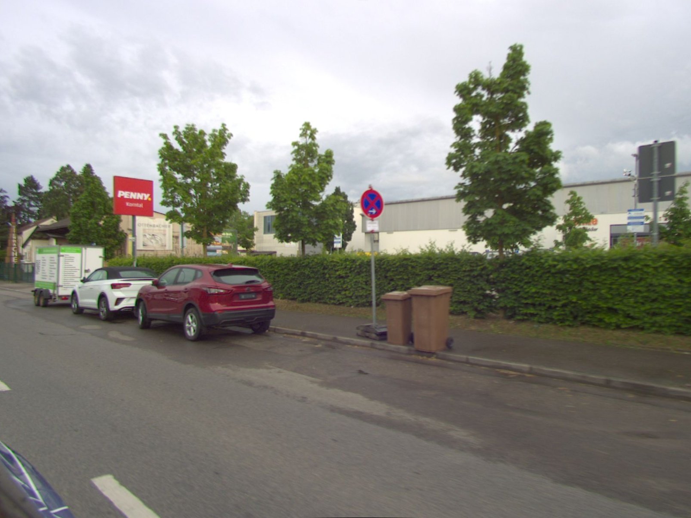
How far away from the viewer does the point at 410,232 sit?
53.6 meters

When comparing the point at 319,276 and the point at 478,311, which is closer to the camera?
the point at 478,311

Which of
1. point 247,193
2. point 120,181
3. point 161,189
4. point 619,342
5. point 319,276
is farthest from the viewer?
point 120,181

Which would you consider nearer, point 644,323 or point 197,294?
point 644,323

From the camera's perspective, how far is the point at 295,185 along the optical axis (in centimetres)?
1362

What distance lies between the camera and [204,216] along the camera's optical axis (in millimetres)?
18845

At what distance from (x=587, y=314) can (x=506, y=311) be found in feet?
5.76

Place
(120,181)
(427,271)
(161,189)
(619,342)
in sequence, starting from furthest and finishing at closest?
(120,181)
(161,189)
(427,271)
(619,342)

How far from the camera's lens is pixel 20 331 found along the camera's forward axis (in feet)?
34.1

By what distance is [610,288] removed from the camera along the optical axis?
25.9 feet

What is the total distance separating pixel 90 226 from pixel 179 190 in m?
18.5

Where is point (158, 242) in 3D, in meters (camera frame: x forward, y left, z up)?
(45.32, 19.24, 1.61)

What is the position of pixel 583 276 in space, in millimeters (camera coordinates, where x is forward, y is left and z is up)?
(8223, -4663, -337)

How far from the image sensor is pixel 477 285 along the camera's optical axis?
32.2 ft

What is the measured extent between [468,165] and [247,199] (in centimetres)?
1309

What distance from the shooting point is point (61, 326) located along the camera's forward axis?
37.2ft

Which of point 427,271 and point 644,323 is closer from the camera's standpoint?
point 644,323

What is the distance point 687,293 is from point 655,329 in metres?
0.81

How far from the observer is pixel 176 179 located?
19086mm

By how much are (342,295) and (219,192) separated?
32.1 feet

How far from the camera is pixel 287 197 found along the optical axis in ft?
44.2

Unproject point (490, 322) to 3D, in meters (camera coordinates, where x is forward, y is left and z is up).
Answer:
(9.61, -3.29, -1.40)

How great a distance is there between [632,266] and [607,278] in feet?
1.53
